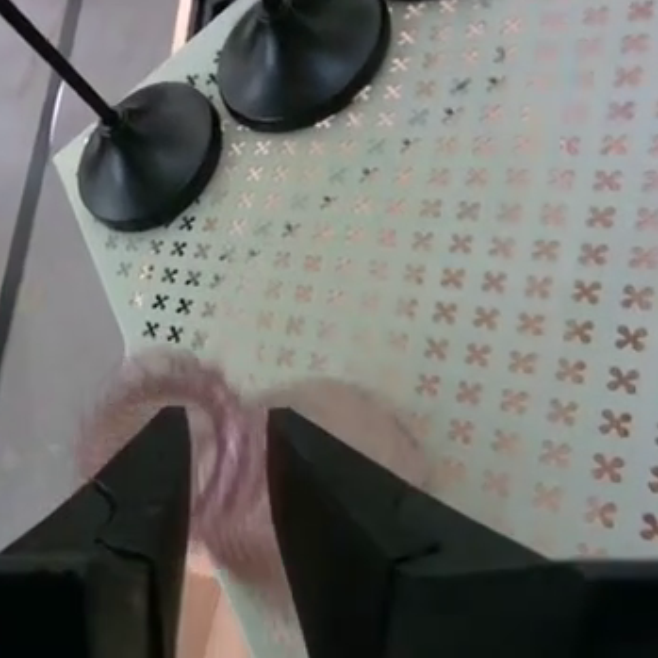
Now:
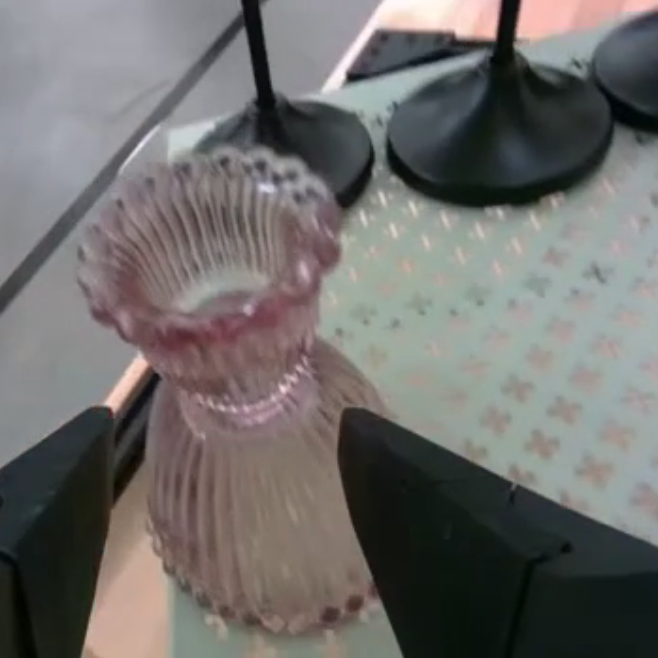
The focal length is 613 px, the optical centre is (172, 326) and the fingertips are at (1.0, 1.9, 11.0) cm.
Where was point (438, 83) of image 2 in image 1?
[238, 38]
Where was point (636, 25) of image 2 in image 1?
out of view
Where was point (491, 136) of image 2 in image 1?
[296, 65]
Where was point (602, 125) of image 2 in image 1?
[374, 11]
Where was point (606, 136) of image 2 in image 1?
[382, 20]
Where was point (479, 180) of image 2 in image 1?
[301, 105]
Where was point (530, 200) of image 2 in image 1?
[347, 103]
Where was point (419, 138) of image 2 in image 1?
[243, 91]
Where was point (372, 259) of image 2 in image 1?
[246, 206]
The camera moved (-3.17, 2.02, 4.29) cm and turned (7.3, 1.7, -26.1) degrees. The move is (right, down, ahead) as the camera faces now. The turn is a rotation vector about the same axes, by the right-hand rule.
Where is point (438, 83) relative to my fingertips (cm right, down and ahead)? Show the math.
In image 1: (238, 38)
Lens distortion: small
Without the rotation = (238, 38) rotated by (-7.3, -1.7, 26.1) degrees = (315, 178)
Shift in x = 315 − 438 = -123 px
Pixels from centre = 315 − 172 = 143 px
Depth = (focal length × move right − pixels from centre × move ahead) / shift = (613 × (-3.17) − 143 × 4.29) / (-123) = (-1943.21 − 613.47) / (-123) = -2556.68 / (-123) = 20.8 cm
Right of the camera ≈ 9.1 cm
Down from the camera ≈ -8.3 cm
From the fingertips = (right, down, depth) − fingertips = (9.1, -8.3, 20.8) − (1.0, 1.9, 11.0) = (8.1, -10.2, 9.8) cm
If I closed now, would that point be between the fingertips? no
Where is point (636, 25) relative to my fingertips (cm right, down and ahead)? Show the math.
In image 1: out of view, so can't triangulate
Depth ≈ 20.5 cm
Right of the camera ≈ 15.7 cm
Down from the camera ≈ -10.2 cm
From the fingertips = (right, down, depth) − fingertips = (15.7, -10.2, 20.5) − (1.0, 1.9, 11.0) = (14.7, -12.1, 9.5) cm
If I closed now, would that point be between the fingertips? no
